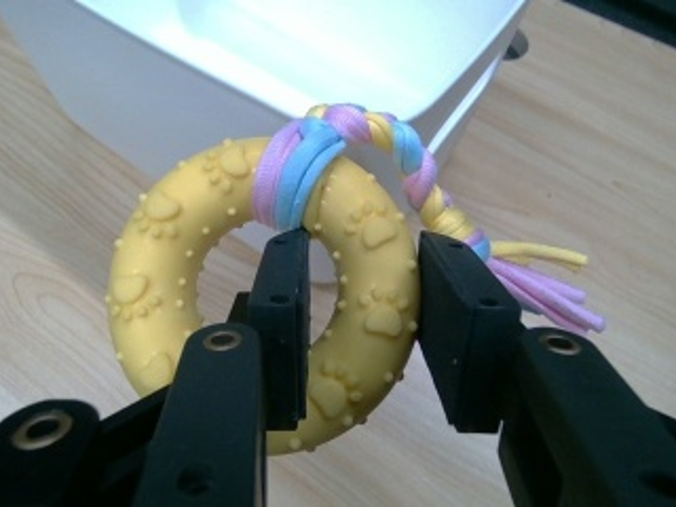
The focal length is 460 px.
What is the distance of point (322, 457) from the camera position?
0.24 metres

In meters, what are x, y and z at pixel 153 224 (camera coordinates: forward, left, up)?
(0.098, 0.040, 0.006)

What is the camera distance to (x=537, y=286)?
14.2 cm

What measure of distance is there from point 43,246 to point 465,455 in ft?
0.90

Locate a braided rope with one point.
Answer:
(408, 146)

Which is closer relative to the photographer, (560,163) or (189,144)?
(189,144)

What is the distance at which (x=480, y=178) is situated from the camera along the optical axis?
0.32 metres

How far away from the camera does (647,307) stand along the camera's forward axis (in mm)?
289

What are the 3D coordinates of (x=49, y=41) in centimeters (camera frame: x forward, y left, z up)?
(21.4, 13.8, 10.1)

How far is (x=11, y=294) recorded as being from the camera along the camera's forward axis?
0.858 ft

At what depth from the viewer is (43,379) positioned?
24.2 cm

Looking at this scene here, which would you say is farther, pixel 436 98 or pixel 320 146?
pixel 436 98

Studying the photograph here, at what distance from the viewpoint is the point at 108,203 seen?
29.2cm

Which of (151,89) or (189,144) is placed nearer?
(151,89)

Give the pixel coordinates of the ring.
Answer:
(239,286)

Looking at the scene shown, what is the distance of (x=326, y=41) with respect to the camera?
0.34 meters

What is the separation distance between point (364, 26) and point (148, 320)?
28.4 cm

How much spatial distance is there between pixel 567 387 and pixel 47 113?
0.37m

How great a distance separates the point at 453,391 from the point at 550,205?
0.28 meters
